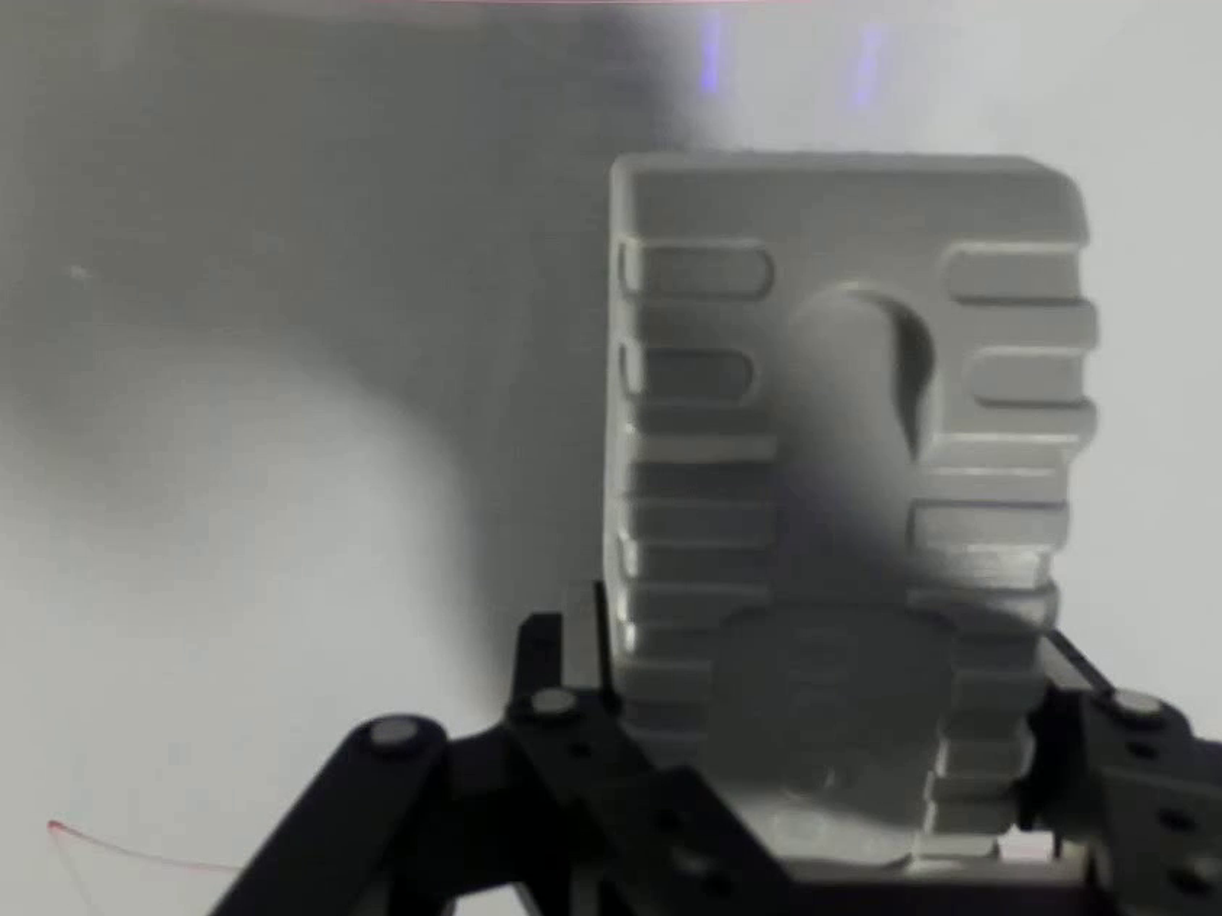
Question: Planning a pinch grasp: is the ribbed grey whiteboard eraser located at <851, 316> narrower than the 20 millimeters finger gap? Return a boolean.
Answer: False

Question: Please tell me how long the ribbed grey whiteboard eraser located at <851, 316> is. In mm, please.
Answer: Approx. 89 millimeters

